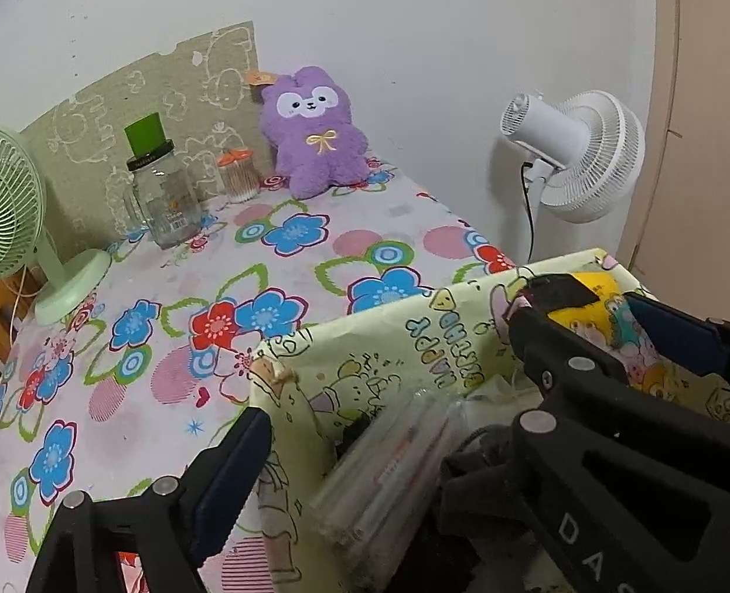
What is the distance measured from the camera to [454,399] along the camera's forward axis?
18.2 centimetres

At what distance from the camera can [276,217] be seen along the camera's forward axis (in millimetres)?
469

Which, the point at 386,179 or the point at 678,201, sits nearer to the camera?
the point at 386,179

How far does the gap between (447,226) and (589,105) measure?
479mm

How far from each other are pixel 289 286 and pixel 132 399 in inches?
7.52

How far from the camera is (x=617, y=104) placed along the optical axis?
0.47m

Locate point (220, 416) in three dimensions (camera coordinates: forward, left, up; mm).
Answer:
(247, 111, -89)

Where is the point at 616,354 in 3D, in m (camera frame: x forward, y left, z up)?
(0.102, -0.086, -0.019)

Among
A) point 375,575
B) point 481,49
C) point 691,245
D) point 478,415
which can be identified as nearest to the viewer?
point 375,575

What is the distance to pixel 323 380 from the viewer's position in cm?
17.1

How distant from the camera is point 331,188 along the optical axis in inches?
20.20

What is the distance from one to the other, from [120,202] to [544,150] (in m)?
0.78

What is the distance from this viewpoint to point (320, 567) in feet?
0.32

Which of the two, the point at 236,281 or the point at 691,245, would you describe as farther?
the point at 691,245

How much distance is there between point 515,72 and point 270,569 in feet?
2.81

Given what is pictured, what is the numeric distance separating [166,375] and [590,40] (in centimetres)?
106.2

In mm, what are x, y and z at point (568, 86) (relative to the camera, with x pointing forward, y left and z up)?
(671, -482, 528)

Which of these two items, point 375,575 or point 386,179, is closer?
point 375,575

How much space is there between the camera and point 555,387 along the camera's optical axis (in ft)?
0.25

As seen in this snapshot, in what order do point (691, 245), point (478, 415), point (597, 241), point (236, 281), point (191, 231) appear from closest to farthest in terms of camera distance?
1. point (478, 415)
2. point (236, 281)
3. point (191, 231)
4. point (691, 245)
5. point (597, 241)

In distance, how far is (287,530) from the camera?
3.84 inches

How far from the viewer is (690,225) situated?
2.406ft

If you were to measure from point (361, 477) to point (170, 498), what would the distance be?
0.262 feet
